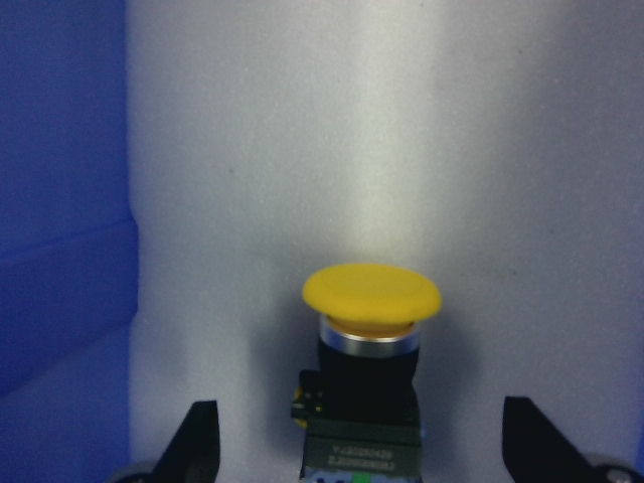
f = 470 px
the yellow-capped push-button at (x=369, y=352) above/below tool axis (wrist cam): 3.1 centimetres up
